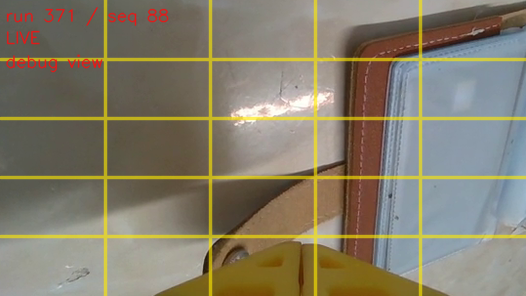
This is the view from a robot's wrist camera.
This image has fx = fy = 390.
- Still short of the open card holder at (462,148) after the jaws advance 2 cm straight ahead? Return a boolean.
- True
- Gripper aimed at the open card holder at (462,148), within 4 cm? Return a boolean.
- False
